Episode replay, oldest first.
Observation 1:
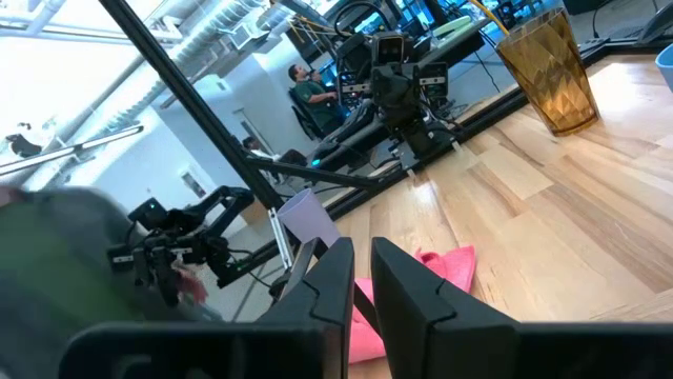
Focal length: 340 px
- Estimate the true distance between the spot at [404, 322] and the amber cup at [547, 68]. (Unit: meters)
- 0.50 metres
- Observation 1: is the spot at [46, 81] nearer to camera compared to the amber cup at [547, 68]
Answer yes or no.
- no
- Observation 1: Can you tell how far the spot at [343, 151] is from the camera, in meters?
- 1.21 metres
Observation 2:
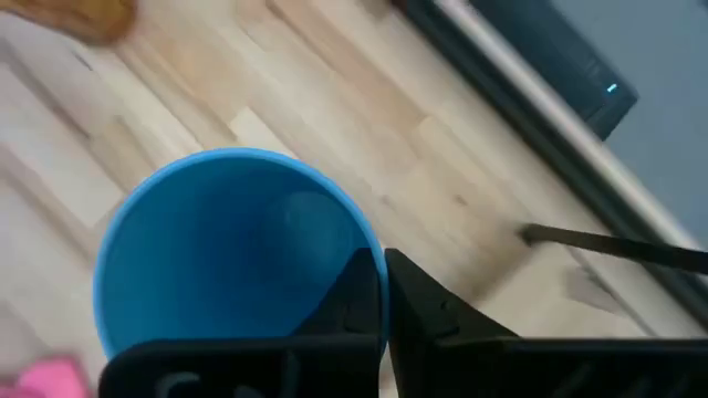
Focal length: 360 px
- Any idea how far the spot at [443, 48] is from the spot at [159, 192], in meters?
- 0.24 metres
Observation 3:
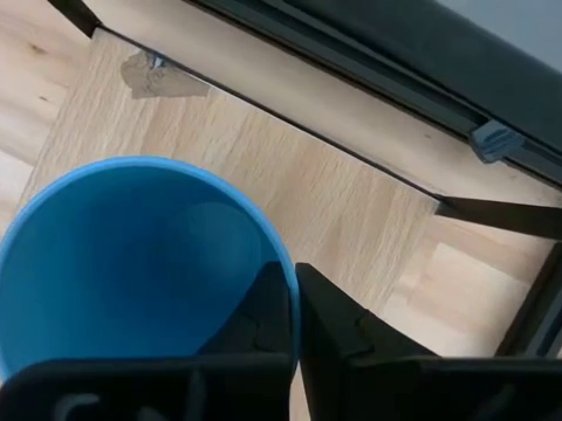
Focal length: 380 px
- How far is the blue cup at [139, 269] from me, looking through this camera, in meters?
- 0.15 metres
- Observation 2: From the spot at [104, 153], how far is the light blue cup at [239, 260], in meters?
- 0.21 metres
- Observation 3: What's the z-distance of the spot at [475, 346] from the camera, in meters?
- 0.26 metres
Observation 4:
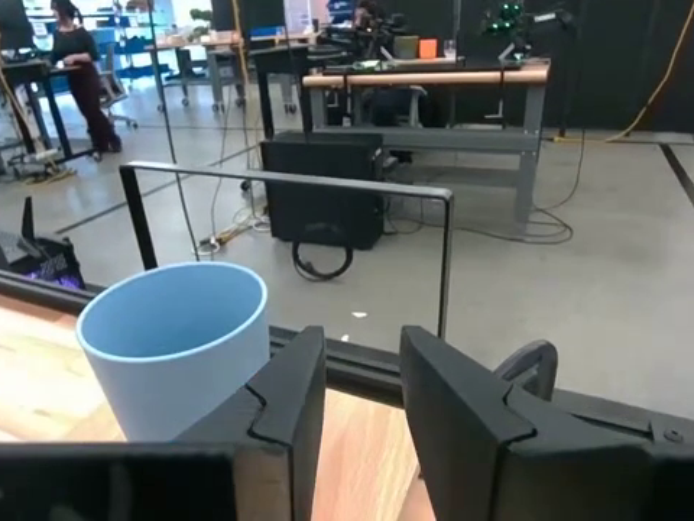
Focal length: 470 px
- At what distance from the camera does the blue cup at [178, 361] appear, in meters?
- 0.16 metres
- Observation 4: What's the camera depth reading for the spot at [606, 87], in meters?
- 4.14 metres
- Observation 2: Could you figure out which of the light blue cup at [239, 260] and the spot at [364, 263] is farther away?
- the light blue cup at [239, 260]
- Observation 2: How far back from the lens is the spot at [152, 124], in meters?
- 0.28 metres
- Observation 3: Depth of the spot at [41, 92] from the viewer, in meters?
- 0.23 metres
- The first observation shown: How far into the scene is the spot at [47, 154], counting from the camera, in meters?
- 4.04 metres
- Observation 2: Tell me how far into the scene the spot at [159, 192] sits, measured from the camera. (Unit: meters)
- 0.10 metres
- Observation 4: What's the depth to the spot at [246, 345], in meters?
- 0.19 metres
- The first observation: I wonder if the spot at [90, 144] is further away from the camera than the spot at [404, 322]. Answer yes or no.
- yes
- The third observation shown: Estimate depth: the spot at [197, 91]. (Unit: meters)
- 0.19 metres
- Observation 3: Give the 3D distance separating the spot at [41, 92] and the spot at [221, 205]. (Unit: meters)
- 0.16 metres
